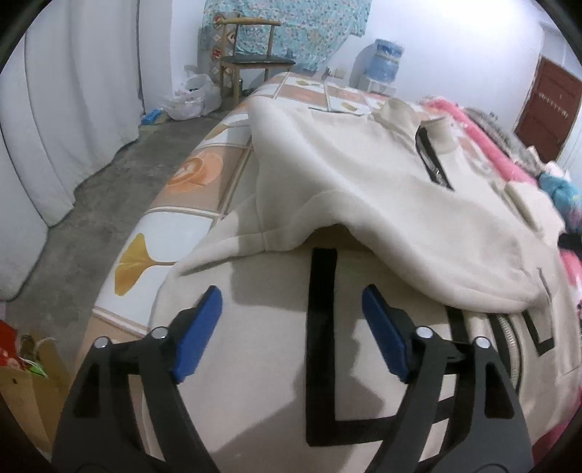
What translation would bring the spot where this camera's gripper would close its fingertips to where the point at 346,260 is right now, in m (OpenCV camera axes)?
(0.036, -0.016, 0.015)

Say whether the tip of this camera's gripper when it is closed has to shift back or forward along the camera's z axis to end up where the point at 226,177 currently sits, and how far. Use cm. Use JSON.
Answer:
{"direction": "forward", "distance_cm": 5.5}

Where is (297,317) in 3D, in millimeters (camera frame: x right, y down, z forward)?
(3, 47, 117)

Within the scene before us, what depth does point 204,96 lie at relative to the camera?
125.5cm

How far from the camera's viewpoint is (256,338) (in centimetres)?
10.6

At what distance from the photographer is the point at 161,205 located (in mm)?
161

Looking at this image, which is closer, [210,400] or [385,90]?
[210,400]

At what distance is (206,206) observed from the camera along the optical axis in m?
0.16

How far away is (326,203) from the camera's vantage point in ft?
0.37

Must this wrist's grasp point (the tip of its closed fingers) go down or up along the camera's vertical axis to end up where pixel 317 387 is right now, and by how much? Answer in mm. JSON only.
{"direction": "down", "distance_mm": 44}

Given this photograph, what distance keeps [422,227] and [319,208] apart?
0.345 ft

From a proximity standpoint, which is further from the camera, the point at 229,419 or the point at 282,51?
the point at 282,51

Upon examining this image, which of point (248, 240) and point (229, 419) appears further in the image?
point (248, 240)

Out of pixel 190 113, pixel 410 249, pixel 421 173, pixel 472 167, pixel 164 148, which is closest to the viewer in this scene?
pixel 410 249

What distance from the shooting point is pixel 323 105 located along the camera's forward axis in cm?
35.3

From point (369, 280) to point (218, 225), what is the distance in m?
0.10

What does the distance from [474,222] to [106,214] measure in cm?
111.9

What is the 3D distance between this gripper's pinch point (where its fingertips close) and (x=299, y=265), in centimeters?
1.6

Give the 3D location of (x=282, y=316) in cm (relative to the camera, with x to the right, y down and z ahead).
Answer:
(-0.5, 4.6, 11.6)

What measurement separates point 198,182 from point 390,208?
0.534 ft

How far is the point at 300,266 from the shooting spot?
0.454ft

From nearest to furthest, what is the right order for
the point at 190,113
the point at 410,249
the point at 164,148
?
the point at 410,249 → the point at 164,148 → the point at 190,113

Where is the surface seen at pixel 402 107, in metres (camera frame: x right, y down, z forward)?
(0.177, -0.197, 0.285)

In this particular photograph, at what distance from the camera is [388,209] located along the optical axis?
0.554 feet

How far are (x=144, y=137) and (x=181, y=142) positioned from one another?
0.32 metres

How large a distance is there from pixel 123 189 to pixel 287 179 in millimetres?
1046

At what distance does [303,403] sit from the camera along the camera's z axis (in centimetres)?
8.6
